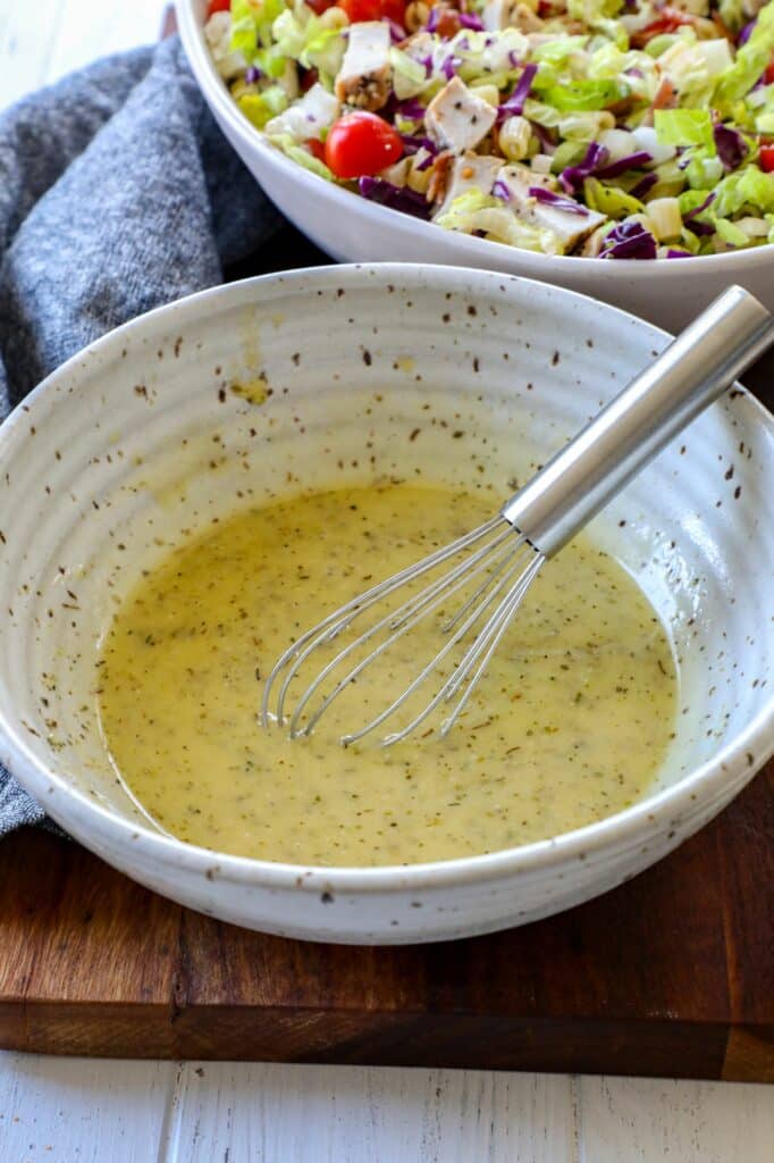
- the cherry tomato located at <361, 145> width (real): 0.9 inches
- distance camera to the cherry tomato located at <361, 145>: 26.1 inches
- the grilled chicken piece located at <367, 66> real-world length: 1.1 inches
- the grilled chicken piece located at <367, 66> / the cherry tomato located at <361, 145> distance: 1.4 inches
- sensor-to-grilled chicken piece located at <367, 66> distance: 26.9 inches
